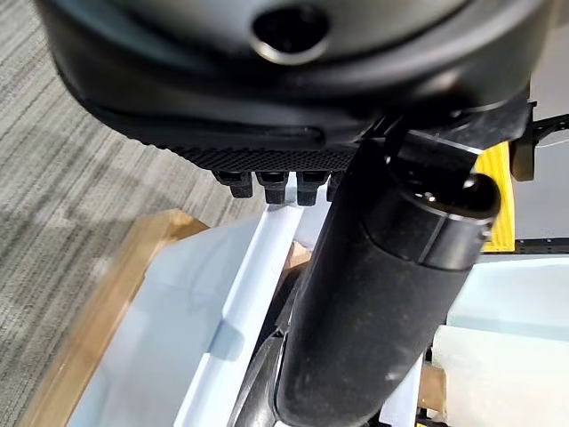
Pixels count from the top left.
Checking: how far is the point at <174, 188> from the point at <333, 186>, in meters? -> approx 0.566 meters
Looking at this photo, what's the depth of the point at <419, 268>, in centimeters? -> The point at <419, 268> sits about 6.1 centimeters away.
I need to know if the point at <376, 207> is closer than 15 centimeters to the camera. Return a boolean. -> True
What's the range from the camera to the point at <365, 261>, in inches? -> It's 2.5 inches away.
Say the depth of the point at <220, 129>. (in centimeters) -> Around 5.9 centimeters.
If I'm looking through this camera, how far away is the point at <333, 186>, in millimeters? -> Looks like 125 millimeters.
